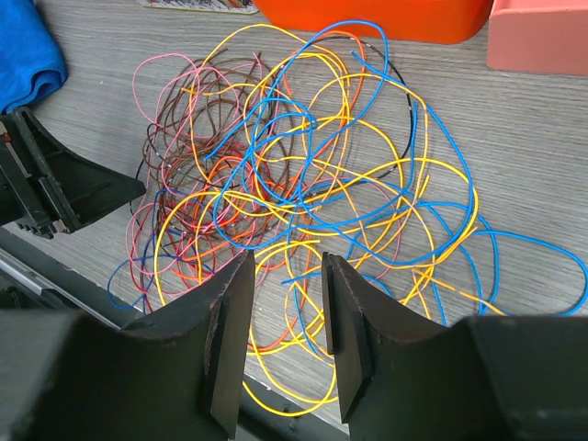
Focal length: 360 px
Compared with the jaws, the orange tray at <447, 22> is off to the right.
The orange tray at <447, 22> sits 22.9 centimeters from the camera.
